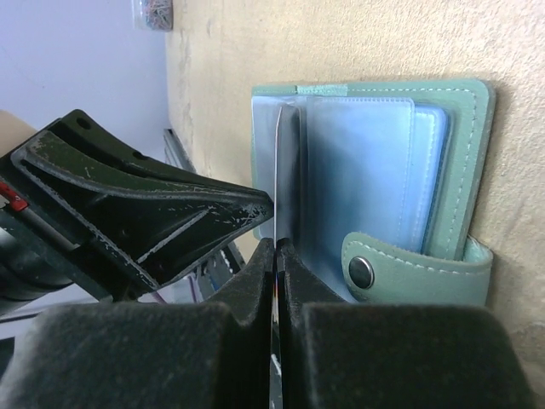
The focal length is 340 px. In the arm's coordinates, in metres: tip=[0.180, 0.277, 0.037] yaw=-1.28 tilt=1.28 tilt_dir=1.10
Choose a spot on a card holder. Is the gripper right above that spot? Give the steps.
Card holder: at (449, 270)
Spot straight below the gripper: (318, 239)
Gap right in the image ≈ 0.077 m
Gap up in the image ≈ 0.011 m (measured parallel to the ground, though from here the point appears below the landing spot)
Image right, in the arm's axes = (cos(yaw), sin(yaw)) = (cos(-1.28), sin(-1.28)) = (0.287, -0.958)
Image up, in the arm's axes = (-sin(yaw), cos(yaw)) = (0.958, 0.287)
Move = gap right × image right + gap up × image up = 0.077 × (0.287, -0.958) + 0.011 × (0.958, 0.287) = (0.033, -0.071) m
New position = tip + move = (0.180, 0.277) + (0.033, -0.071) = (0.213, 0.206) m
Length of the move = √(0.033² + (-0.071)²) = 0.078 m
Lined up (within 0.02 m)? 0.078 ≥ 0.02, so no
